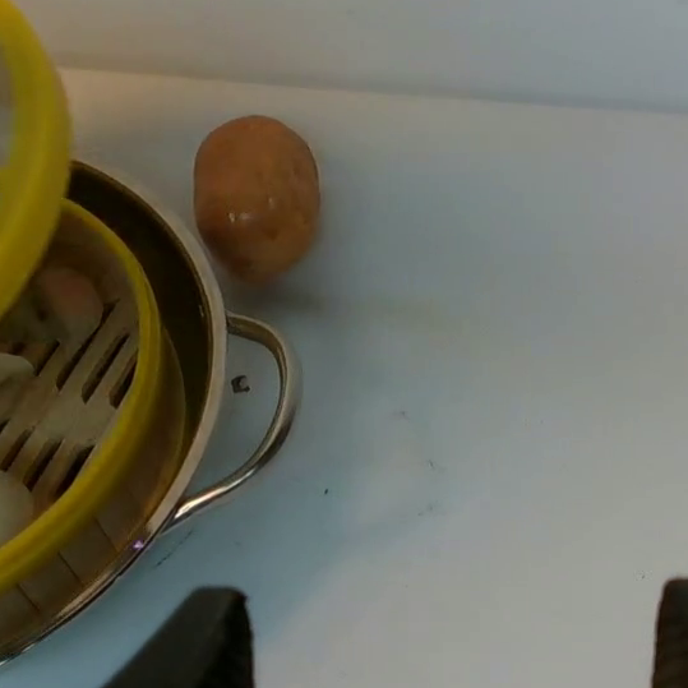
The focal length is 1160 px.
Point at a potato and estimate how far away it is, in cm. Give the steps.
Pixel: (254, 158)
Opposite edges: (257, 115), (257, 282)
Apparent span = 282 - 115 = 167 px
Actual span ≈ 8.2 cm
Distance = focal length × actual span / apparent span = 1160 × 8.2 / 167 = 57.0 cm
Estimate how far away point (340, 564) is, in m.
0.502
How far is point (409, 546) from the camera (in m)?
0.505
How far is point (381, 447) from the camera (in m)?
0.532
